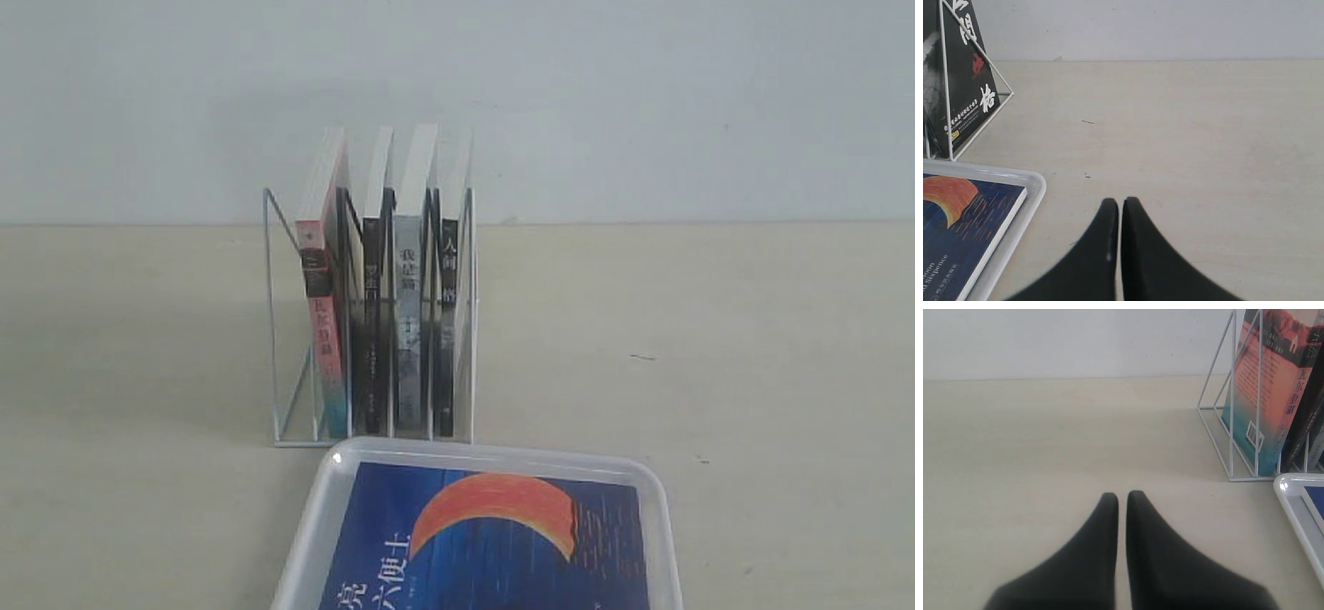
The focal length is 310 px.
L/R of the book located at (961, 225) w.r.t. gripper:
Left.
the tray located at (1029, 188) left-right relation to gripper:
Left.
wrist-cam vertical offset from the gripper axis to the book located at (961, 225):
Down 0.11 m.
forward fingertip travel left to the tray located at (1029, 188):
0.20 m.
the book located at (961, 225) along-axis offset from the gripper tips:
0.14 m.
